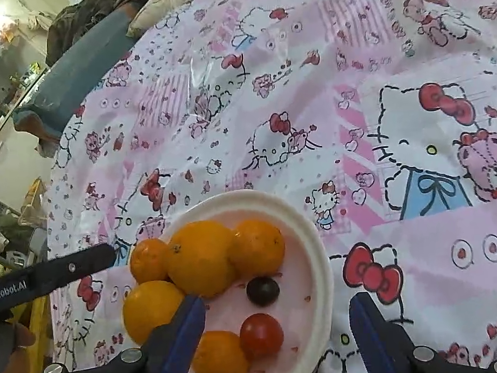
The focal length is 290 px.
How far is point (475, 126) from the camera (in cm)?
17.7
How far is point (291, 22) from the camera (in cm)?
31.1
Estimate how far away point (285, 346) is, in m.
0.19
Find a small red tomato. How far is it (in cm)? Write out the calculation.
Location: (261, 335)
Edge pixels: (239, 339), (282, 330)
Size in pixels = sqrt((282 - 239)^2 + (339 - 330)^2) = 44 px
True size ≈ 3.0 cm
Distance = focal length * true size / size in pixels = 290 * 3.0 / 44 = 19.8 cm
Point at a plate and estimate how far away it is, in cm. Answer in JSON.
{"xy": [302, 307], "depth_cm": 19.5}
